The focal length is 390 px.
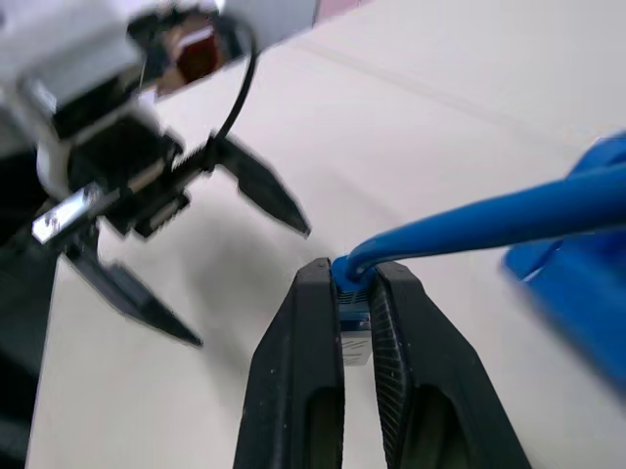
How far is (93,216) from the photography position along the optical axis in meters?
0.169

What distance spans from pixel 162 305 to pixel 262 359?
12.5 cm

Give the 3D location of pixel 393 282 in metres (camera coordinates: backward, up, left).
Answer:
(-0.077, -0.010, -0.017)

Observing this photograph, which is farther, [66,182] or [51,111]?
[66,182]

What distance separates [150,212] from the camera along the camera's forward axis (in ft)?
0.645

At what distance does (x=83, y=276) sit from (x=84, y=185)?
0.042 meters

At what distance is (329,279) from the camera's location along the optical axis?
81 mm

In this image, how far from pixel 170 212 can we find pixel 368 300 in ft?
0.501

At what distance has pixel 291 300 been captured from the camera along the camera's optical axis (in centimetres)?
7.5

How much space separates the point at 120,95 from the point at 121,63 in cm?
1.7

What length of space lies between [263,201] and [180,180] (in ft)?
0.149

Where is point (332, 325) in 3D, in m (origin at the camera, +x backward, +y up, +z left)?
(-0.068, -0.016, -0.004)

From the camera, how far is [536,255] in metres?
0.182

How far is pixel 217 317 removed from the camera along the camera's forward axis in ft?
0.837

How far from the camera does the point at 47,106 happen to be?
12.7 centimetres

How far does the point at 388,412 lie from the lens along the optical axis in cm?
6.9

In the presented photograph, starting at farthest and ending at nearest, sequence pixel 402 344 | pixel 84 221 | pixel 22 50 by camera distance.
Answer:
pixel 84 221 → pixel 22 50 → pixel 402 344

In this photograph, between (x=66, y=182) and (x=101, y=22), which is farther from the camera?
(x=66, y=182)

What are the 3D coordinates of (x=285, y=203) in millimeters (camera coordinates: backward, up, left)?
(-199, 15, 11)

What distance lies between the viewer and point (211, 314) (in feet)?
0.849

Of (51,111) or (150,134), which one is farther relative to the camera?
(150,134)

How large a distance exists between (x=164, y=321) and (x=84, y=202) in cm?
6.3

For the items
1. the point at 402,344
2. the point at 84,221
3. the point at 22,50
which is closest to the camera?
the point at 402,344
